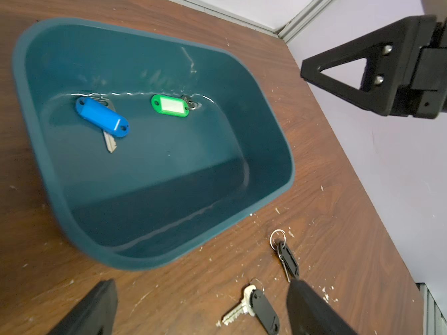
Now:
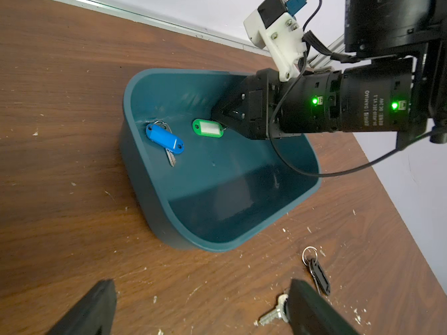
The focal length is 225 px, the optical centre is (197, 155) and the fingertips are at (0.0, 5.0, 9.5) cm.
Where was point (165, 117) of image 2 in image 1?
[109, 91]
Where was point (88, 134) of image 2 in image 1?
out of view
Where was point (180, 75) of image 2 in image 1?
[112, 33]
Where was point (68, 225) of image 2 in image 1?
out of view
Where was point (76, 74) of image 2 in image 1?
out of view
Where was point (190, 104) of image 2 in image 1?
[145, 77]
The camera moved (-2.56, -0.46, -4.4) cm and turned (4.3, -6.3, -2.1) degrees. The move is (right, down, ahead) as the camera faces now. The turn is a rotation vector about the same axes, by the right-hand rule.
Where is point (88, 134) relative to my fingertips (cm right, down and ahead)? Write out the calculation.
Same point in image 1: out of view, so can't triangulate
Depth by eye ≈ 22.5 cm
Right of the camera = (x − centre x) × depth / focal length = (88 − 197) × 22.5 / 225 = -10.9 cm
Down from the camera = (y − centre y) × depth / focal length = (134 − 155) × 22.5 / 225 = -2.1 cm
Offset = (right, down, depth) − fingertips = (-10.9, -2.1, 22.5) − (0.0, 5.0, 9.5) = (-10.9, -7.1, 13.0) cm
Between the fingers? no
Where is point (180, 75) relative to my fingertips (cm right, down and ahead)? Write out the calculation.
Same point in image 1: (112, 33)
Lens distortion: small
With the camera's turn undone = (112, 33) rotated by (-4.3, 6.3, 2.1) degrees = (146, 55)
Shift in x = 146 − 180 = -34 px
Pixels from centre = 146 − 197 = -51 px
Depth = (focal length × move right − pixels from centre × move ahead) / shift = (225 × (-2.56) − (-51) × (-4.4)) / (-34) = (-576 − 224.4) / (-34) = -800.4 / (-34) = 23.5 cm
Right of the camera ≈ -1.8 cm
Down from the camera ≈ -7.9 cm
Offset = (right, down, depth) − fingertips = (-1.8, -7.9, 23.5) − (0.0, 5.0, 9.5) = (-1.8, -12.9, 14.0) cm
Between the fingers? no
